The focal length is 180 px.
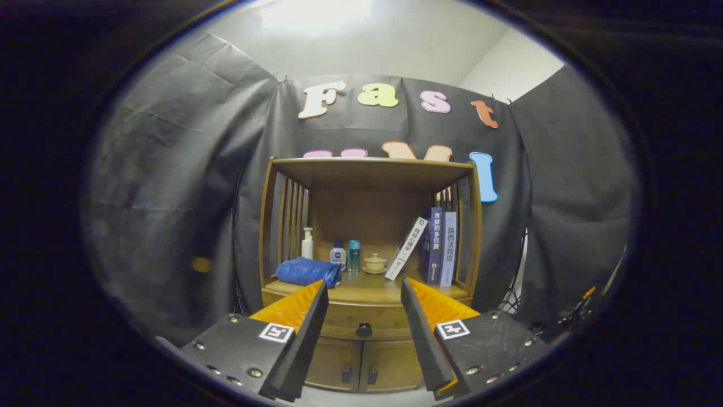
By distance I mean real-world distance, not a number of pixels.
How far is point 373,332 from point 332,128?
0.97 m

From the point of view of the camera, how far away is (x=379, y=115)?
84.8 centimetres

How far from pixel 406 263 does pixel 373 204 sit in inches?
12.26

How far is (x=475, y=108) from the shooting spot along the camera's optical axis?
2.954 ft

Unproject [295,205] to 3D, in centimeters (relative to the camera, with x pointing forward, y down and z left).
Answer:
(62.7, -2.4, 25.3)

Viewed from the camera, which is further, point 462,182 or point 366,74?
point 366,74

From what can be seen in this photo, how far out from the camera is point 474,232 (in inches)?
16.31

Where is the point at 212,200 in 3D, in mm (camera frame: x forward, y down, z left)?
(558, -51, 623)

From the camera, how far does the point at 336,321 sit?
1.252 feet

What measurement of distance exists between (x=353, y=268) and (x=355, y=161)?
44.8 centimetres

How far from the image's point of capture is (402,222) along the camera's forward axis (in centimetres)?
76.2

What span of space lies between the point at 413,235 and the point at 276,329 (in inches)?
21.77

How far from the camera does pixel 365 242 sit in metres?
0.76

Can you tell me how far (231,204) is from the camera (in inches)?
26.92

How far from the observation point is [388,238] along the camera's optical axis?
2.477 feet

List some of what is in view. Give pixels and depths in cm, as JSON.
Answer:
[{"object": "blue towel", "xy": [307, 271], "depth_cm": 46.4}, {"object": "wooden cabinet", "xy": [370, 249], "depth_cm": 75.1}]

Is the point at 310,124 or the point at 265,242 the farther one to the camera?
the point at 310,124
